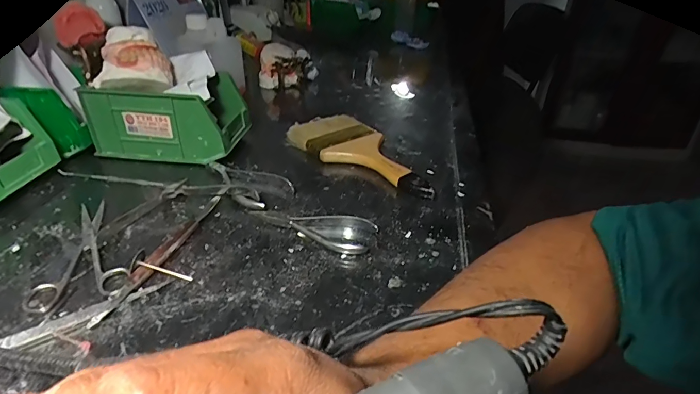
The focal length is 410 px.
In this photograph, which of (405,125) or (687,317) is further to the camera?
(405,125)

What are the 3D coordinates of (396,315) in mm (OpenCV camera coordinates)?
(35, 89, 311)

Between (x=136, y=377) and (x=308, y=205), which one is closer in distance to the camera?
(x=136, y=377)

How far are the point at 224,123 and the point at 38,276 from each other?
0.989ft

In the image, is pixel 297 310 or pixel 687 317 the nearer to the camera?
pixel 687 317

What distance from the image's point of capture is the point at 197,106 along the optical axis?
18.26 inches

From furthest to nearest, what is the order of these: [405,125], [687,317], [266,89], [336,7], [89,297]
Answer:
1. [336,7]
2. [266,89]
3. [405,125]
4. [89,297]
5. [687,317]

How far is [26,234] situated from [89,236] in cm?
6.1

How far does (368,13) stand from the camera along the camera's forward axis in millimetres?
1263

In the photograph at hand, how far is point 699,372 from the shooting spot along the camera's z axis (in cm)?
23.3

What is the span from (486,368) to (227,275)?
0.856ft

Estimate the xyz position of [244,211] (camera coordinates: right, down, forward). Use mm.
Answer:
(-108, 15, 421)

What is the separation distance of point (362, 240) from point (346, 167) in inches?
5.70

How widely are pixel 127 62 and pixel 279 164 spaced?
0.205 m

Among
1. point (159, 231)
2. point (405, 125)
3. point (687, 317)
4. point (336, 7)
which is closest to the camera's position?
point (687, 317)

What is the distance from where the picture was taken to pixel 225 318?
0.993ft

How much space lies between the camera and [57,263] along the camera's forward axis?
34.4 cm

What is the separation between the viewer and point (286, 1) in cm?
130.6

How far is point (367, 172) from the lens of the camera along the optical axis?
0.503 m

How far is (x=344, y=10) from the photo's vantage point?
3.906ft

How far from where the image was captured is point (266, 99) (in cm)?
79.4

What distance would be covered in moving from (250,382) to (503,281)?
0.187m

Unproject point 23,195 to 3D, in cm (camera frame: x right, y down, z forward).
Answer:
(-34.2, -0.1, 43.3)
